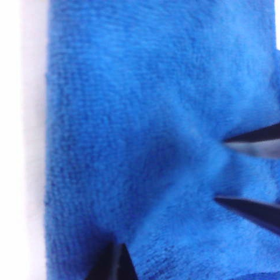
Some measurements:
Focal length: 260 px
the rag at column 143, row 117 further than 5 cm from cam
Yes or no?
Yes
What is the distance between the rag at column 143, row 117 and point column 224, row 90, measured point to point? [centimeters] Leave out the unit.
5.1
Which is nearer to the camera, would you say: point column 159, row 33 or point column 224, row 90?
point column 159, row 33
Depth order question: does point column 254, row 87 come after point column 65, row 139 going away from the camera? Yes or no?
Yes
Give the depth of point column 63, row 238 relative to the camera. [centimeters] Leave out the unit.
9.3
